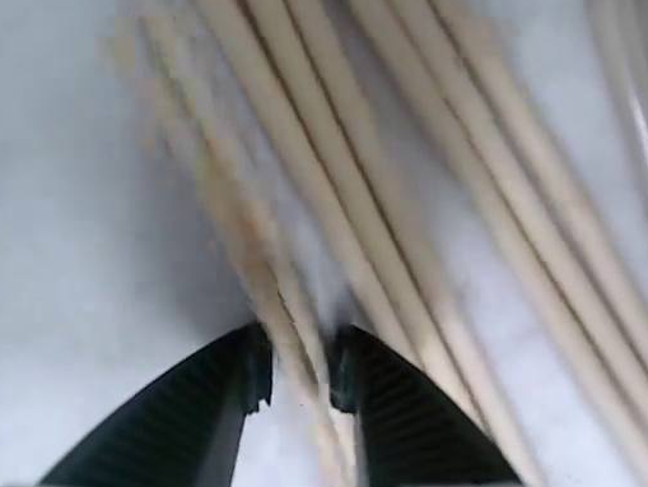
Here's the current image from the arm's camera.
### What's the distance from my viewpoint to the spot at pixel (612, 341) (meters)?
0.148 m

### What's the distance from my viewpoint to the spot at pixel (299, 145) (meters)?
0.121 m

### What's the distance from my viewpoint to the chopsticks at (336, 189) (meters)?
0.127 m

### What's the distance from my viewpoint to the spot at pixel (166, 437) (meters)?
0.093 m

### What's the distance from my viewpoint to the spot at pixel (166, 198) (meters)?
0.129 m

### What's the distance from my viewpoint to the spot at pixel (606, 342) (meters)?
0.148 m

